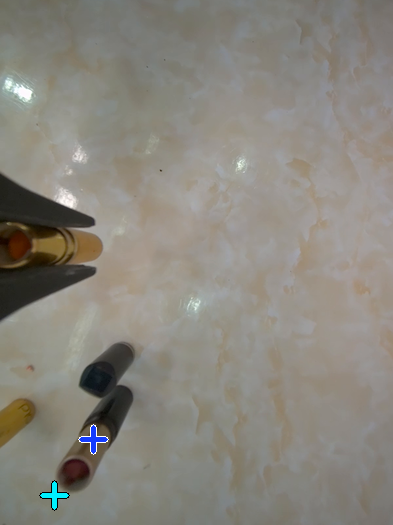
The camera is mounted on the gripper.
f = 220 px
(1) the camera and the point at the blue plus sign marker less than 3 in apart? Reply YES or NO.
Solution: NO
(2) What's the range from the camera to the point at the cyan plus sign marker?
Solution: 6.9 in
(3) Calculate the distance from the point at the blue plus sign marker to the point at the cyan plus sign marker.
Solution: 3.7 in
